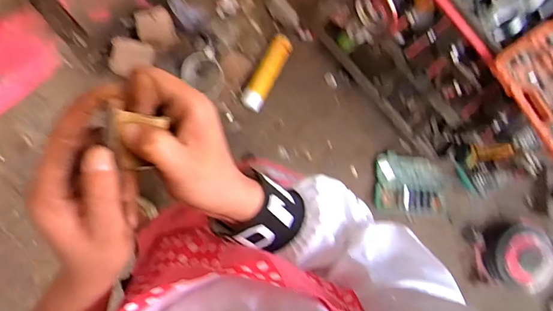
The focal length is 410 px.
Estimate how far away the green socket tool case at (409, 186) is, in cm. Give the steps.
Opposite edges: (374, 181), (445, 181)
Real span ~ 27.6 cm
Apparent span = 445 - 374 = 71 px
Depth = focal length * real span / apparent span = 410 * 27.6 / 71 = 159.4 cm
